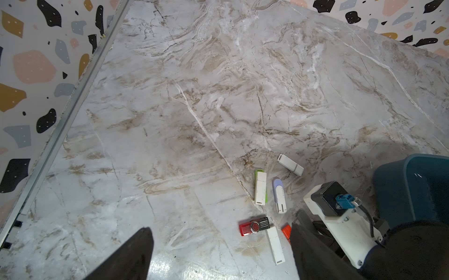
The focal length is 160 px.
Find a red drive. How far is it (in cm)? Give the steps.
Pixel: (253, 226)
Edge pixels: (239, 230), (269, 223)
Apparent size = sqrt((269 - 239)^2 + (230 - 223)^2) = 31 px
Physical size ≈ 5.4 cm
Depth = focal length * physical size / apparent size = 160 * 5.4 / 31 = 27.9 cm
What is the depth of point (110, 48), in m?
0.327
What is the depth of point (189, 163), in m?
0.294
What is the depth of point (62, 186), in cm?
25.5
